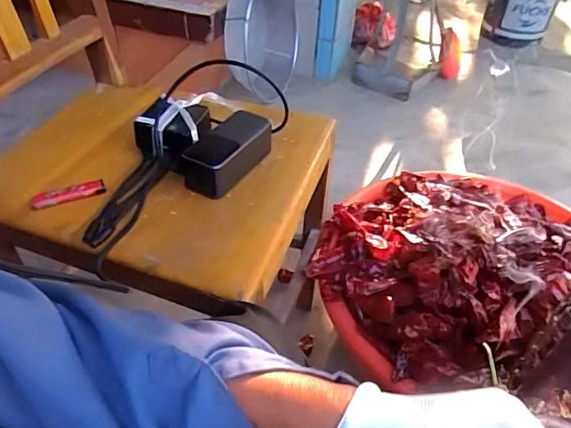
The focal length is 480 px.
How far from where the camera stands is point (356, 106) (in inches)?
66.87

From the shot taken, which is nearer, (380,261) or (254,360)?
(254,360)

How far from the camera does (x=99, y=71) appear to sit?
2.577 ft

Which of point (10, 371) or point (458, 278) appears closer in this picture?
point (10, 371)

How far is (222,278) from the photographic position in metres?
0.49

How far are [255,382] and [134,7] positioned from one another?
141.5 cm

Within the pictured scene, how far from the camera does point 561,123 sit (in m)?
1.64

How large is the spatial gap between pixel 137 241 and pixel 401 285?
381 millimetres

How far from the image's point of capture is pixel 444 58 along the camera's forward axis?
1845 millimetres

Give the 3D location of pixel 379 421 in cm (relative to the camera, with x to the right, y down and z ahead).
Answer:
(5.4, 11.9, 26.1)

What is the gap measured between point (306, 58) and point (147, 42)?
538mm

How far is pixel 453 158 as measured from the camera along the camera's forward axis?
4.825 ft

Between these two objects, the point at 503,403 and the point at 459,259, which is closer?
the point at 503,403

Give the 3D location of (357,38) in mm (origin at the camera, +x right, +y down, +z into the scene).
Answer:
(292, -689, 1963)

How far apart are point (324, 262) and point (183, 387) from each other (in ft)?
1.60

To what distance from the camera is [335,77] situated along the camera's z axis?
5.825 feet

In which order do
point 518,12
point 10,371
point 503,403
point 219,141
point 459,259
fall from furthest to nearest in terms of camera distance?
point 518,12 → point 459,259 → point 219,141 → point 10,371 → point 503,403

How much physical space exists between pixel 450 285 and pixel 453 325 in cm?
5.8

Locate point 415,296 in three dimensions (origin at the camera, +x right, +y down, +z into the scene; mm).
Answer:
(190, 121, 679)

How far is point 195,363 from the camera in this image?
0.968 ft

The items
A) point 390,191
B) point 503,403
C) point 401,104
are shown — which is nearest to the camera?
point 503,403

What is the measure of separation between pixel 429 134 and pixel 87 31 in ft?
3.73

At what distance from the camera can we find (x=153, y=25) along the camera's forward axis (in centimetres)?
148.9
